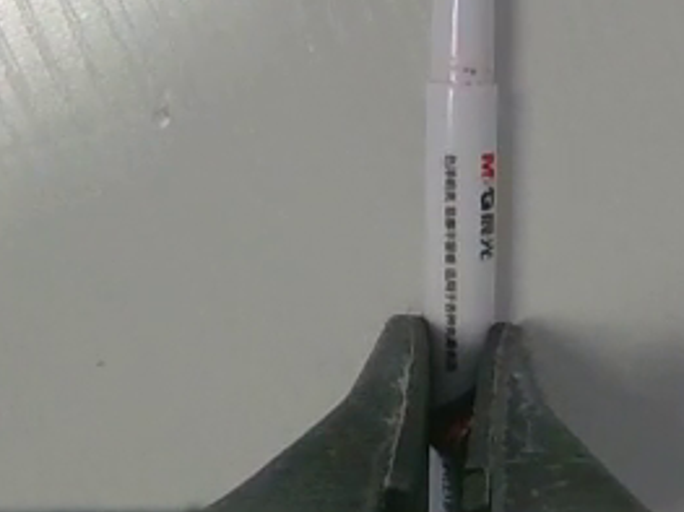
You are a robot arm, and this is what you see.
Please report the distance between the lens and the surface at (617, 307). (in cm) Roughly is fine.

15 cm.

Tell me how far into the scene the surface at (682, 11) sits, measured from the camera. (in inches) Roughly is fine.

5 in.

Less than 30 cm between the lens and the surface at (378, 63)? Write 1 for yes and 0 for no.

1

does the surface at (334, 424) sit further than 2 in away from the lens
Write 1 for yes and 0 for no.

1

